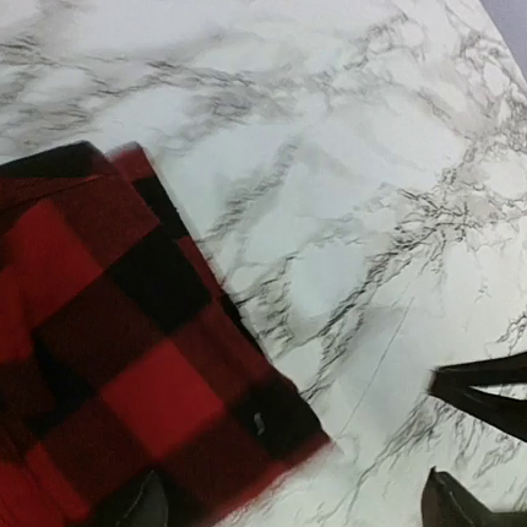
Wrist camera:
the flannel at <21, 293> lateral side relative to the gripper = Left
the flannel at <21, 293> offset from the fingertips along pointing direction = 8.2 cm
